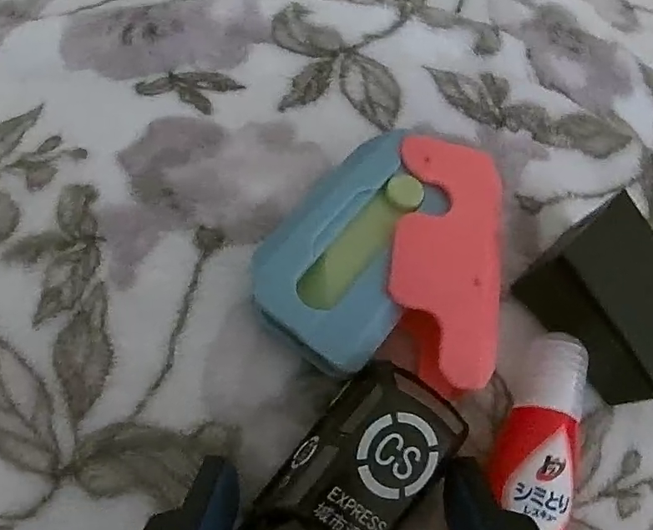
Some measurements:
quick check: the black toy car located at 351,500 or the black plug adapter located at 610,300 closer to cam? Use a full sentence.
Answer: Between the black plug adapter located at 610,300 and the black toy car located at 351,500, the nearer to the camera turns out to be the black toy car.
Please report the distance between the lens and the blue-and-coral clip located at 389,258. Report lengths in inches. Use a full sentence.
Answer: The z-distance from the camera to the blue-and-coral clip located at 389,258 is 4.9 inches.
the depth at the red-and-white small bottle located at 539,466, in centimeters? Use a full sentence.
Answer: Along the camera's viewing axis, the red-and-white small bottle located at 539,466 is 10.7 centimeters out.
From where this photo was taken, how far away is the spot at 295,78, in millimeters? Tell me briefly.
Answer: The depth of the spot at 295,78 is 164 millimeters.
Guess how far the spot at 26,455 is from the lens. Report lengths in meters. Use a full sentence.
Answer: Along the camera's viewing axis, the spot at 26,455 is 0.109 meters out.
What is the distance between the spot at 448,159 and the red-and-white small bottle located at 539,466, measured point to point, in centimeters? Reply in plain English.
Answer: Straight-line distance, the spot at 448,159 to the red-and-white small bottle located at 539,466: 8.3 centimeters.
